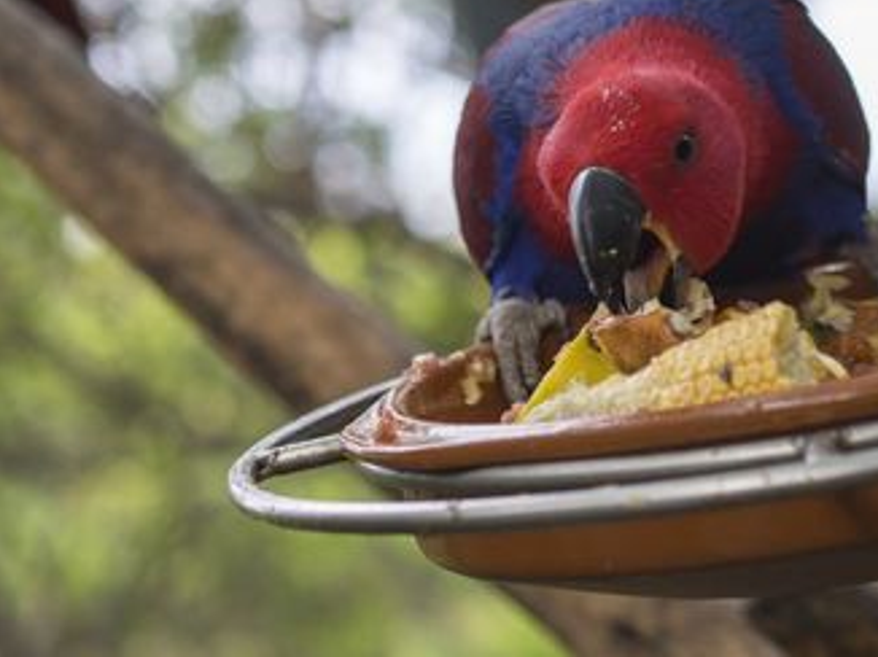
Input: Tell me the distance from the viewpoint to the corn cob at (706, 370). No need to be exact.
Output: around 0.62 m
